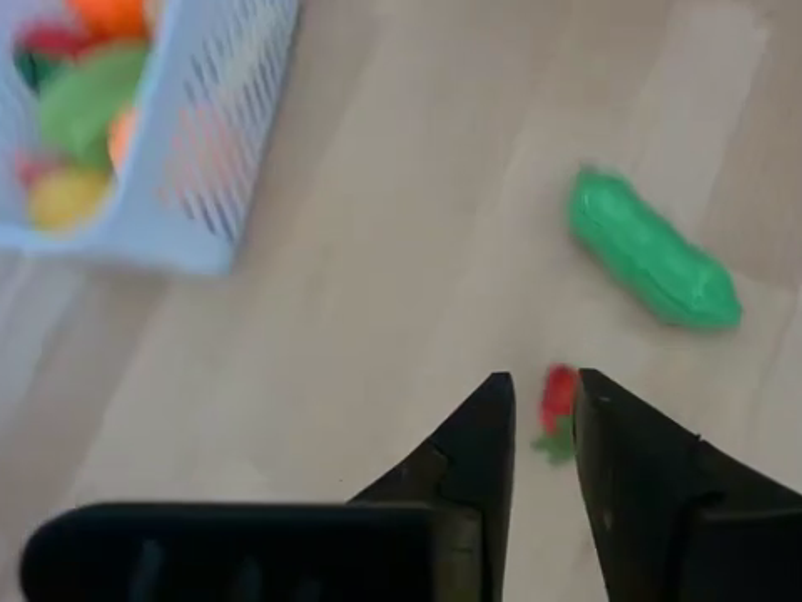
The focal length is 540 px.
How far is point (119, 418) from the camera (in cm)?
25.6
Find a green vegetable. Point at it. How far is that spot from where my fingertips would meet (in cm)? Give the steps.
Where the fingertips would meet: pixel (531, 401), depth ≈ 11.0 cm
Green vegetable: pixel (674, 276), depth ≈ 21.1 cm
Ahead = object depth - fingertip depth = 21.1 - 11.0 = 10.1 cm
Right of the fingertips ≈ 6.5 cm
Down from the fingertips ≈ -3.1 cm
Total distance = √(ahead² + right² + down²) = √(10.1² + 6.5² + (-3.1)²) = 12.4 cm
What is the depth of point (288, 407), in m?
0.247
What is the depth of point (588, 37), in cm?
26.8
